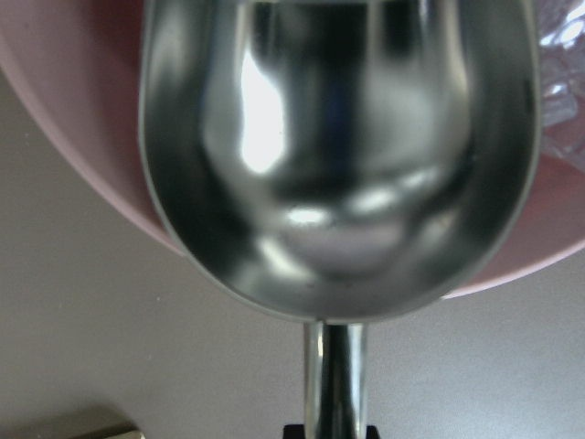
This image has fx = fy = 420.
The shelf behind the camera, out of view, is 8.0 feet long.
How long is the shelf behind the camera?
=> 8.0 feet
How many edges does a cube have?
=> 12 edges
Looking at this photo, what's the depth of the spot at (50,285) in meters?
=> 0.214 m.
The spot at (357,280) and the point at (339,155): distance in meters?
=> 0.036 m.
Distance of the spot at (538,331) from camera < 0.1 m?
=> No.
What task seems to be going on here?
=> A metal scoop seems to be being used to scoop clear pieces from a pink container.
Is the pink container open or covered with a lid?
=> It is open, with clear pieces visible inside.
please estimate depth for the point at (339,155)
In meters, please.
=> 0.121 m.
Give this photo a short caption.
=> Shiny metal scoop seen up close
